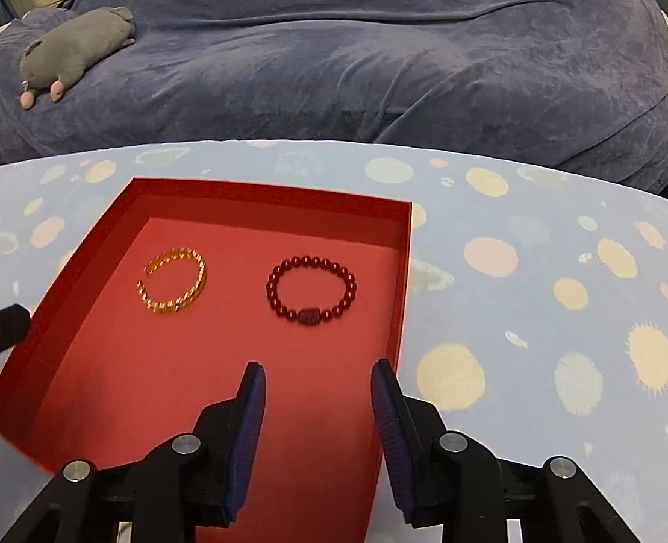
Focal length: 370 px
Q: How far is it from point (336, 366) over to point (8, 372)?
a) 22.7 centimetres
b) 10.4 centimetres
A: a) 22.7 centimetres
Q: In this image, is point (8, 372) over 33 centimetres away from the camera?
a) Yes
b) No
A: b) No
Q: Determine whether point (150, 470) is located at a distance greater than 4 centimetres from the camera.
a) Yes
b) No
A: a) Yes
Q: What's the range from the camera to point (500, 1)?
a) 19.0 centimetres
b) 9.1 centimetres
c) 83.0 centimetres
d) 39.7 centimetres
A: c) 83.0 centimetres
Q: Checking: how far is point (541, 86) from my camera right now?
a) 118.7 centimetres
b) 203.5 centimetres
c) 69.3 centimetres
A: c) 69.3 centimetres
